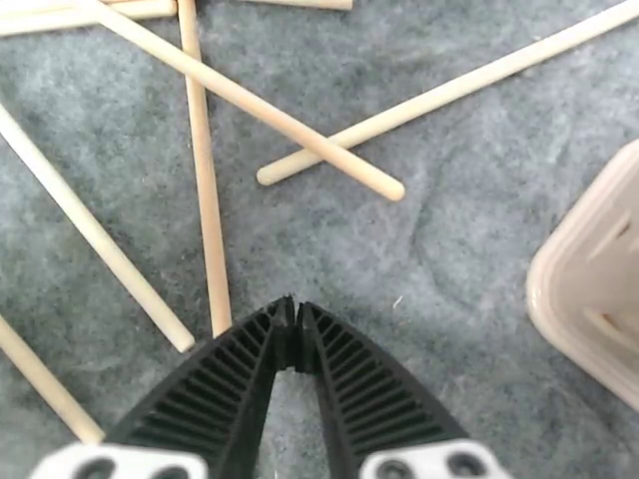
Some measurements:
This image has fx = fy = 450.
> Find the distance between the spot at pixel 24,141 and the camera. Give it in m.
0.15 metres
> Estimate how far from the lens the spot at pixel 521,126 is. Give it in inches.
5 inches
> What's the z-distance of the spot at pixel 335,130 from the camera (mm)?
144 millimetres
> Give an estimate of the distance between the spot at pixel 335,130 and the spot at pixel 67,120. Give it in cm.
9 centimetres
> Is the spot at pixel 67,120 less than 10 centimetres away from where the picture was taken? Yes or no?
no
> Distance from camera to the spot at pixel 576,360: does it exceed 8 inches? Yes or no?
no
